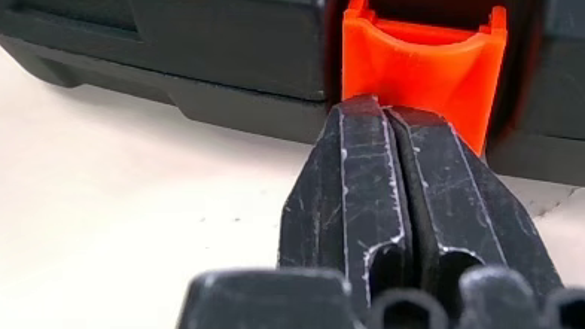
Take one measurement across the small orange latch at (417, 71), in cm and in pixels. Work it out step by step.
Real size: about 2.8 cm
Edge pixels: (341, 61), (497, 82)
Size in the image = sqrt((497 - 341)^2 + (82 - 61)^2) = 157 px
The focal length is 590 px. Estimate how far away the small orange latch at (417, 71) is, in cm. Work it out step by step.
Distance = focal length * real size / size in the image = 590 * 2.8 / 157 = 10.5 cm
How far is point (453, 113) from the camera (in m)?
0.108
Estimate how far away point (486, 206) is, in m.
0.068
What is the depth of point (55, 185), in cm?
15.1
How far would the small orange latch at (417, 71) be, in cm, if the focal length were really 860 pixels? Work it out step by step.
Distance = focal length * real size / size in the image = 860 * 2.8 / 157 = 15.3 cm
